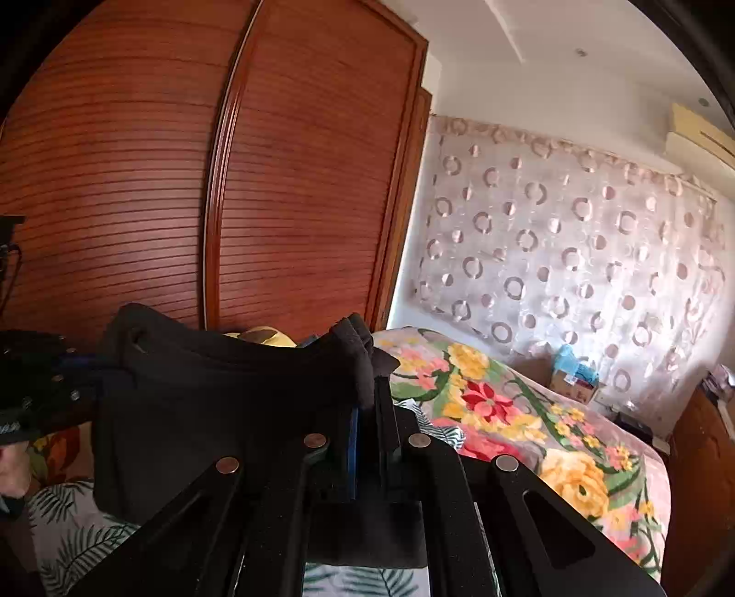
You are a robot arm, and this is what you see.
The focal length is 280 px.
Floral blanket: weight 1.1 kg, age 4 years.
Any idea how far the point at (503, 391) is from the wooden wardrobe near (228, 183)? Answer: 44.6 in
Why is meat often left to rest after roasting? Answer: Resting helps the meat keep its juices when it is cut.
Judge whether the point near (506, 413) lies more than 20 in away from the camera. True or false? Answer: true
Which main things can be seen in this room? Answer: Wooden sliding doors, curtain, floral blanket, dark cloth, air conditioner, gripper.
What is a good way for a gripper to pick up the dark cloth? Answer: Pinch a fold and lift gently.
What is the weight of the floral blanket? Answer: The floral blanket weighs 1.1 kg.
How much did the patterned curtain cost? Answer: Can't tell from the photo.
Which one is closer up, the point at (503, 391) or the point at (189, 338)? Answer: the point at (189, 338)
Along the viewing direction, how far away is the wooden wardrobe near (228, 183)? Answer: 25.2 in
